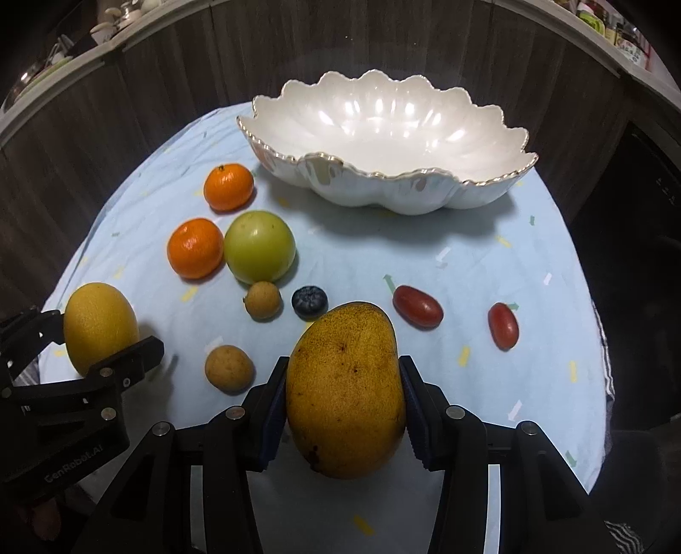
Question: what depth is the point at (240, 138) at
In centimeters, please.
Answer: about 29.3 centimeters

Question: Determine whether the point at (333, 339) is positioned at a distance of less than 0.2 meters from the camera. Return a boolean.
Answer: true

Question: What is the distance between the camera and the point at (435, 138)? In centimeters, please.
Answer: about 27.1 centimeters

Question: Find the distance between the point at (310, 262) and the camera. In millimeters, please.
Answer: about 183 millimeters

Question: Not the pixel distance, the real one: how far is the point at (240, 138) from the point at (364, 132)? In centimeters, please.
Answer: about 16.8 centimeters

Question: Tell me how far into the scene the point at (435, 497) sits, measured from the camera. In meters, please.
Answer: about 0.101 meters

